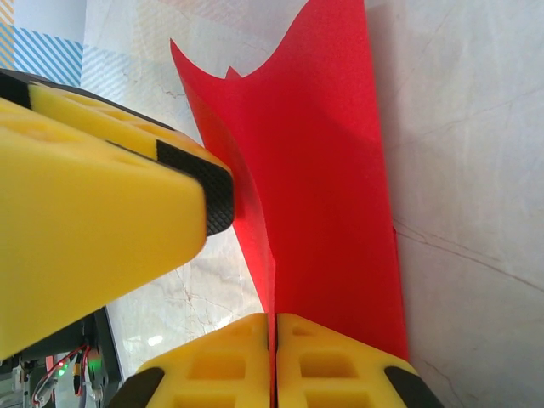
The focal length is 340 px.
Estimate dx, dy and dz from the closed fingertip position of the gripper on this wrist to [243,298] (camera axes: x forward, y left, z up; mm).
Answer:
(34, 11, 0)

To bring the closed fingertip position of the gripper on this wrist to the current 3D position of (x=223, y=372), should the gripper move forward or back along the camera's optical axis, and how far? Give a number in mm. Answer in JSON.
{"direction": "back", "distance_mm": 22}

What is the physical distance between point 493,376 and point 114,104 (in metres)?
0.120

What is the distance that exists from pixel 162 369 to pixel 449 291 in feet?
0.189

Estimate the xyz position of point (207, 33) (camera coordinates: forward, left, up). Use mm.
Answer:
(150, 27, 77)

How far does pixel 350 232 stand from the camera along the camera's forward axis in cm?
8.2

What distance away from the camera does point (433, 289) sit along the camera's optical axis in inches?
2.70

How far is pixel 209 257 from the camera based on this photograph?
0.488ft

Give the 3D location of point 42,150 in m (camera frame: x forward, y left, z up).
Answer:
(0.048, 0.032, 0.008)

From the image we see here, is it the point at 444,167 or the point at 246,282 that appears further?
the point at 246,282

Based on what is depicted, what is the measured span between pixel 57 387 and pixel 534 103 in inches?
17.92

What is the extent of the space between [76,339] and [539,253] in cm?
37.9

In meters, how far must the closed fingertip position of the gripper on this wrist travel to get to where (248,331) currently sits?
0.017

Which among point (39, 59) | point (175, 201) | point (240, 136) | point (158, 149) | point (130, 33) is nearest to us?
point (175, 201)

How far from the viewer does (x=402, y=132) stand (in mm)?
74

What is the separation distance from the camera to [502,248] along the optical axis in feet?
0.193

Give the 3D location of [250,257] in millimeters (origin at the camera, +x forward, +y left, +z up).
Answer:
(121, 6, -19)

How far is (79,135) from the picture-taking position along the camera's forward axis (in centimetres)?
6.1

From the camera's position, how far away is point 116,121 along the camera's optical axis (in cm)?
8.5

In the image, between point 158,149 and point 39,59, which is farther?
point 39,59

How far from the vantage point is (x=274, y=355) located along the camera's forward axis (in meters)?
0.066

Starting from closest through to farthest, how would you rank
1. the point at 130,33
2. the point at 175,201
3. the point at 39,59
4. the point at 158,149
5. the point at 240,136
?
the point at 175,201
the point at 158,149
the point at 240,136
the point at 130,33
the point at 39,59

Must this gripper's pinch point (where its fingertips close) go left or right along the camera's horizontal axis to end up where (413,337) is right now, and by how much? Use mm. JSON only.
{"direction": "right", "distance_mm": 30}

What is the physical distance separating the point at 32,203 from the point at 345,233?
64mm

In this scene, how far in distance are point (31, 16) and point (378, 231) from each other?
21.61 inches

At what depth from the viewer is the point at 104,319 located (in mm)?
322

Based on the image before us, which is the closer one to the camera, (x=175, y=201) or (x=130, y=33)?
(x=175, y=201)
